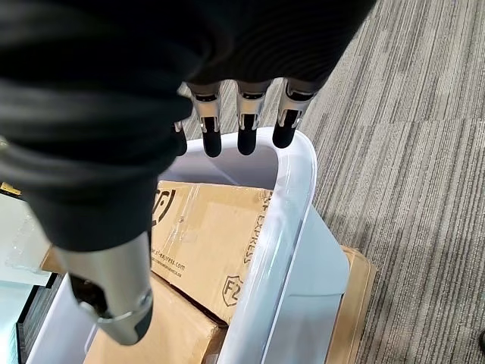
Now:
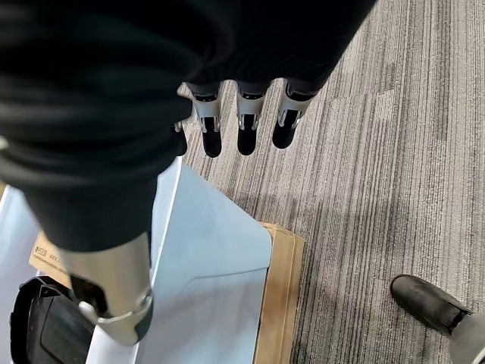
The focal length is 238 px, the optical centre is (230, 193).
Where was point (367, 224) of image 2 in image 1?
[457, 262]
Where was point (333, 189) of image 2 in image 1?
[417, 219]
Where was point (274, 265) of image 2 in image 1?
[349, 293]
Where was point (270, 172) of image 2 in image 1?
[340, 191]
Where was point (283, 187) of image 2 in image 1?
[354, 208]
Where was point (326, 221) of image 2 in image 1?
[406, 253]
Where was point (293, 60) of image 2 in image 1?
on the gripper
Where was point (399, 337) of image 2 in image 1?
out of view
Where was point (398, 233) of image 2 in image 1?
out of view
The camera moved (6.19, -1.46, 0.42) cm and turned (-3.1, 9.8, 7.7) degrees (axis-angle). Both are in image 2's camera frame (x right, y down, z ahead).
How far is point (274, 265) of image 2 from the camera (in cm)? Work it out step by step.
In image 1: (349, 293)
Lens distortion: small
With the camera's turn undone = (349, 293) rotated by (3.1, -9.8, -7.7) degrees = (310, 259)
Disparity in x = 310 - 274 = 36 px
Pixels from centre = 310 - 230 = 80 px
Depth = (focal length × move right - pixels from centre × move ahead) / disparity = (238 × 6.19 - 80 × 0.42) / 36 = (1473.22 - 33.6) / 36 = 1439.62 / 36 = 40.0 cm
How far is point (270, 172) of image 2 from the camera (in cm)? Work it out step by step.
In image 1: (340, 191)
Lens distortion: small
With the camera's turn undone = (340, 191) rotated by (3.1, -9.8, -7.7) degrees = (292, 167)
Disparity in x = 292 - 270 = 22 px
Pixels from centre = 292 - 230 = 62 px
Depth = (focal length × move right - pixels from centre × move ahead) / disparity = (238 × 6.19 - 62 × 0.42) / 22 = (1473.22 - 26.04) / 22 = 1447.18 / 22 = 65.8 cm
